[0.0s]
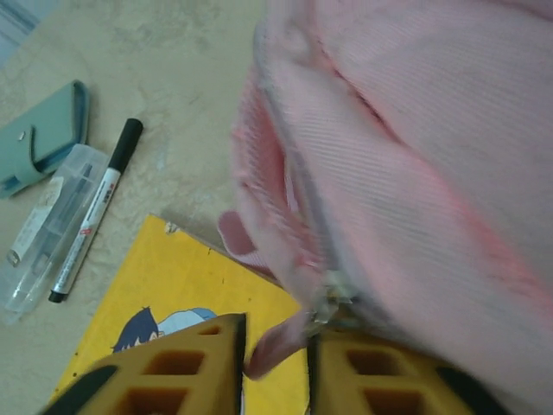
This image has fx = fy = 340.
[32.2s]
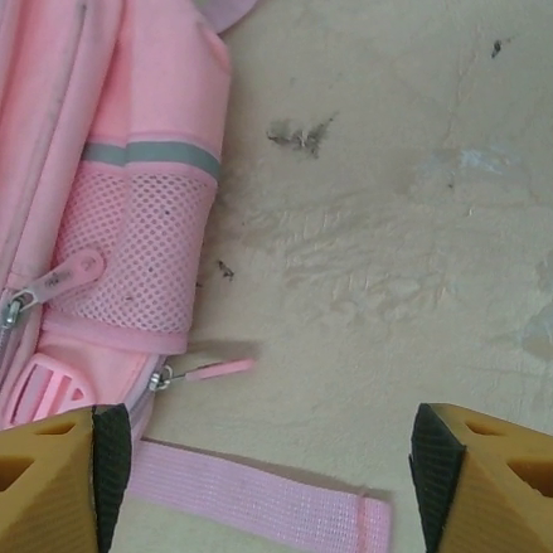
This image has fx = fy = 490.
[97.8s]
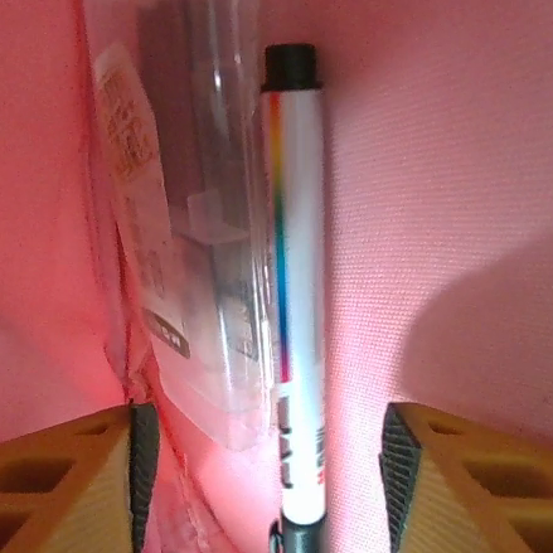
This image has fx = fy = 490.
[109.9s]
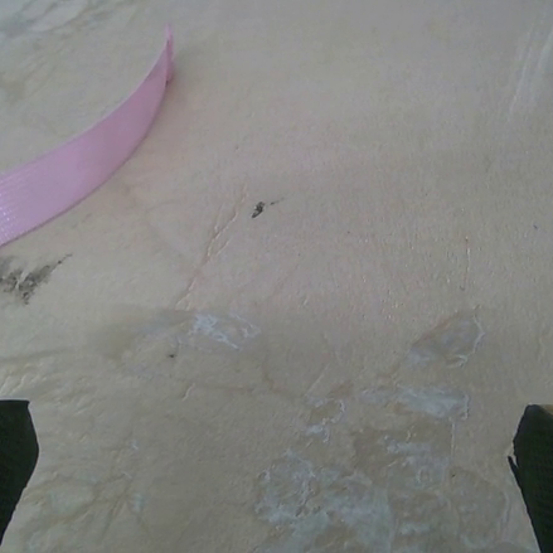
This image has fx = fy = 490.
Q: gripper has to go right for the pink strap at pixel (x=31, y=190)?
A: no
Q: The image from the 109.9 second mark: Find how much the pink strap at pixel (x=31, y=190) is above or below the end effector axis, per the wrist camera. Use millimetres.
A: up 5 mm
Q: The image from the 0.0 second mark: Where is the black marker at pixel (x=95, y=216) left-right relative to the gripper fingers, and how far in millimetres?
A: left 134 mm
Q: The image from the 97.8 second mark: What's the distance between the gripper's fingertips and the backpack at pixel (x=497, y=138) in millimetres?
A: 65 mm
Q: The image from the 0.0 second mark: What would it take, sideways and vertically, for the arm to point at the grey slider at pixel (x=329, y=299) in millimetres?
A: right 11 mm; up 21 mm
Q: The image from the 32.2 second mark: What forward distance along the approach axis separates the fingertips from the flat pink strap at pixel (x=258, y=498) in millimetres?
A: 75 mm
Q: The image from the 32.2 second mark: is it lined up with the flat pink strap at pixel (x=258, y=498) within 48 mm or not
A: no
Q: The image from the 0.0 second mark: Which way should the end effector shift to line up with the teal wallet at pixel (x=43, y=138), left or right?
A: left
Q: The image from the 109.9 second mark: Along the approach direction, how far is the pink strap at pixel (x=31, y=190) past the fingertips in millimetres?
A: 128 mm
